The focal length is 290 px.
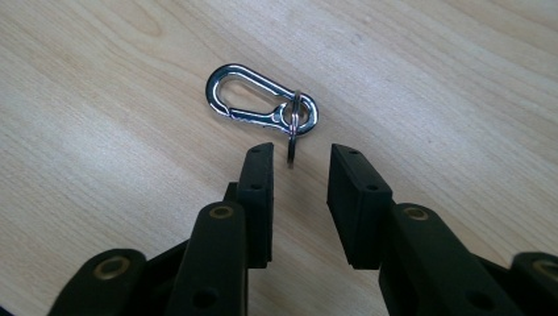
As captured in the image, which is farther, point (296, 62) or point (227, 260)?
point (296, 62)

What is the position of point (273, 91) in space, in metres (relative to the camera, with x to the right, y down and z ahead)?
(-0.002, -0.028, 0.122)

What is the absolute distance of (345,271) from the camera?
0.399ft

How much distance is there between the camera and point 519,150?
123mm

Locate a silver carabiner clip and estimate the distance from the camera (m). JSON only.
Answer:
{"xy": [254, 99], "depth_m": 0.124}

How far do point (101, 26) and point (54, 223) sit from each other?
0.287ft

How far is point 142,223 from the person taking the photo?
12.2 cm

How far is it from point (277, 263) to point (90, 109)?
0.10 metres

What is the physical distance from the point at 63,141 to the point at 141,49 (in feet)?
0.17

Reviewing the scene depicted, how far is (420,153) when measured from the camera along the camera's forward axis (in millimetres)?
123

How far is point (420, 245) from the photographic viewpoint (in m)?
0.06

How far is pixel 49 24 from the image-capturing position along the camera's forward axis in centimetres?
12.5

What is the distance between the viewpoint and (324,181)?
0.403ft

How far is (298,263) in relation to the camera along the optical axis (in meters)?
0.12

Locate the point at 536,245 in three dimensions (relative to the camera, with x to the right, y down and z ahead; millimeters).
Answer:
(111, 38, 122)

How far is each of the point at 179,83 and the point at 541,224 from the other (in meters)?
0.17

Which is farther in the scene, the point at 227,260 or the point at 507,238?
the point at 507,238

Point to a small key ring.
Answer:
(296,128)
